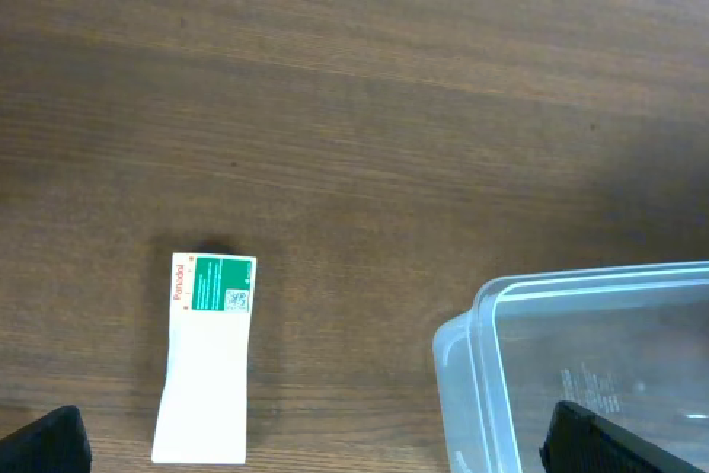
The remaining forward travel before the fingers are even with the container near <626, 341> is 0.212m.
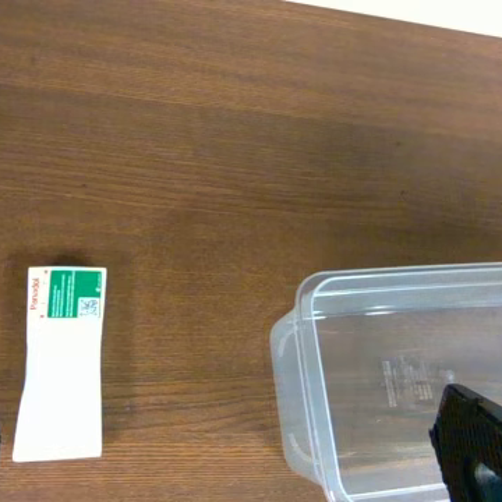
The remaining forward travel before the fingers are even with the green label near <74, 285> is 0.191m.
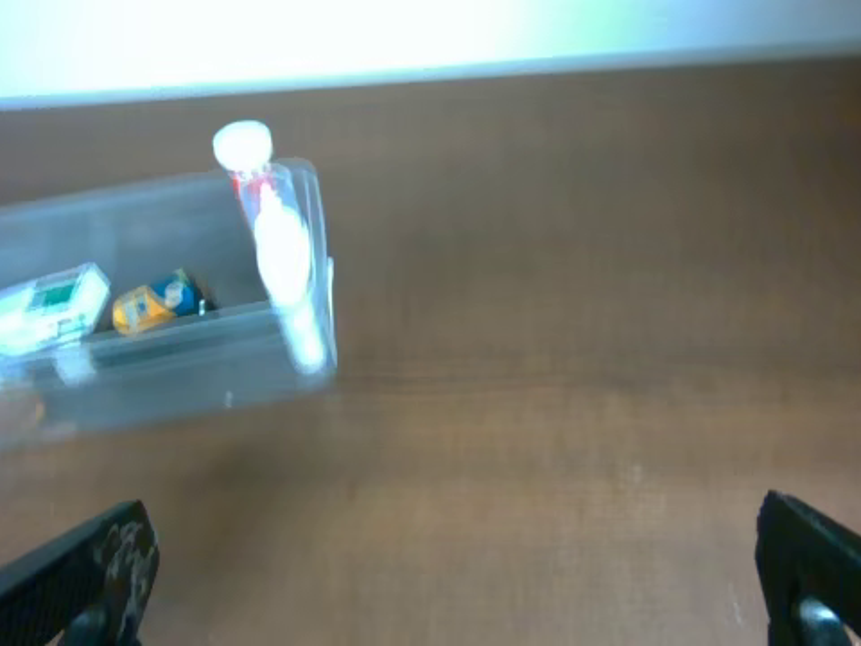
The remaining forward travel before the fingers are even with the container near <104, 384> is 0.233m.
